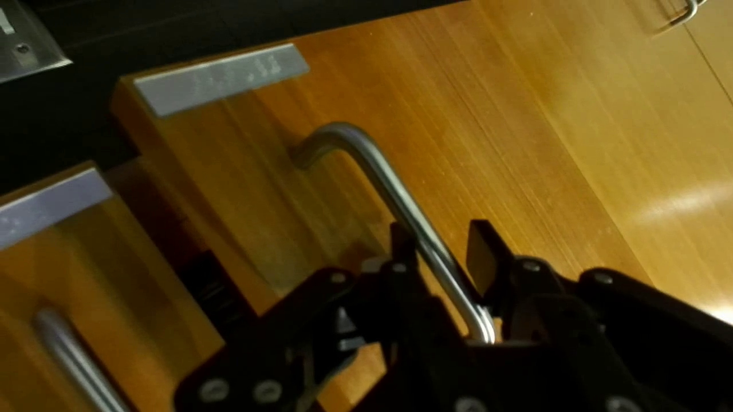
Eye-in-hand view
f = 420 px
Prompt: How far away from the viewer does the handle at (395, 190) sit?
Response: 0.162 meters

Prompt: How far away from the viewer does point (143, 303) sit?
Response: 0.165 meters

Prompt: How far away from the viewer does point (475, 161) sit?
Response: 0.288 meters

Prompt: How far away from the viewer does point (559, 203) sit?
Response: 0.327 meters

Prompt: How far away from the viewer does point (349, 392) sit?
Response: 0.185 meters

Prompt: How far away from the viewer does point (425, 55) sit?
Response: 0.292 meters

